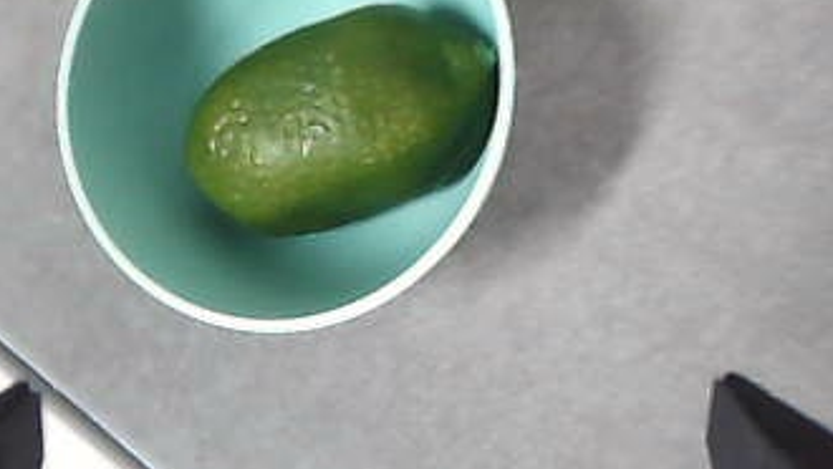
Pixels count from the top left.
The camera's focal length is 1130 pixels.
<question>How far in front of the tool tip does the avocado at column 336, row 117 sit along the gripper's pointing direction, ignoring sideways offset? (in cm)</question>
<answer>14.9</answer>
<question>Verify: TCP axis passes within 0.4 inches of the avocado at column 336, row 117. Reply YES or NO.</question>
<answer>NO</answer>
